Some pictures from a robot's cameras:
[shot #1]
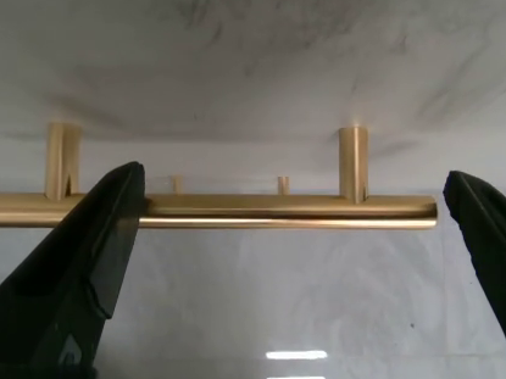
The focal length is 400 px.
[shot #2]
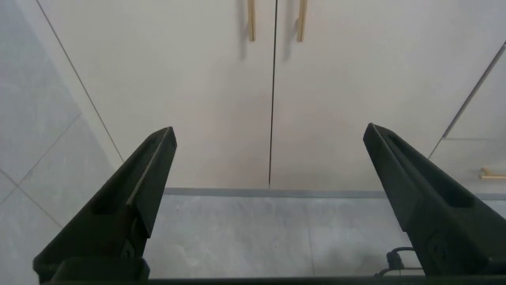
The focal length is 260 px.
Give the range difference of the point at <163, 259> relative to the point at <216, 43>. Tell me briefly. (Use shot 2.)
About 0.260 m.
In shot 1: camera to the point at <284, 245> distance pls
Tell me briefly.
0.530 m, roughly.
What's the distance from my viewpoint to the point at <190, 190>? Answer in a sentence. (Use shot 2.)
The point at <190, 190> sits about 0.838 m away.
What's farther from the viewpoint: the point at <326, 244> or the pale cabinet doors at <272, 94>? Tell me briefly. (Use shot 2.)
Farther: the point at <326, 244>
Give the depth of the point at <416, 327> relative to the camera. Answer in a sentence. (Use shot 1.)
Its depth is about 0.542 m.
